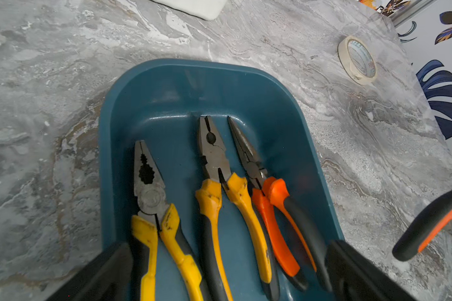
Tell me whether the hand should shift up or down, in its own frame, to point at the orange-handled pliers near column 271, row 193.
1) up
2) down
2) down
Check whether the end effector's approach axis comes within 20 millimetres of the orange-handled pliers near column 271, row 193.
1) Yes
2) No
2) No
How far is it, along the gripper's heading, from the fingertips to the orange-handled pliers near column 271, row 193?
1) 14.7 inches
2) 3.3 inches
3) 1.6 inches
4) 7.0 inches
2) 3.3 inches
